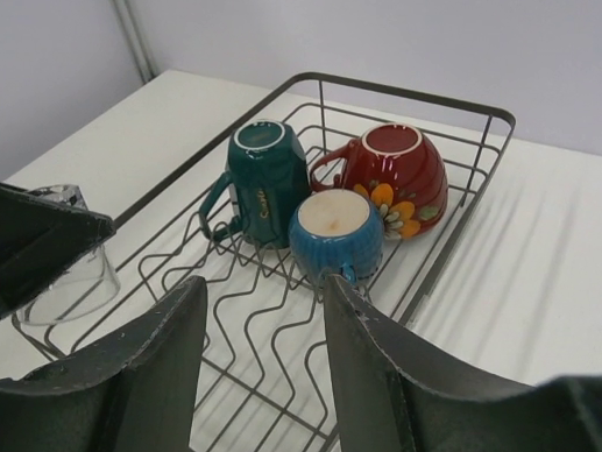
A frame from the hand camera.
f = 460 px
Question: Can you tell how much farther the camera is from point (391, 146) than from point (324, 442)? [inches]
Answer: 3

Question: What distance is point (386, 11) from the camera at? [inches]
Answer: 22

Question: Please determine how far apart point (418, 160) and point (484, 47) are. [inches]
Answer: 8

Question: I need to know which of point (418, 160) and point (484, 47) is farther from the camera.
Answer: point (484, 47)

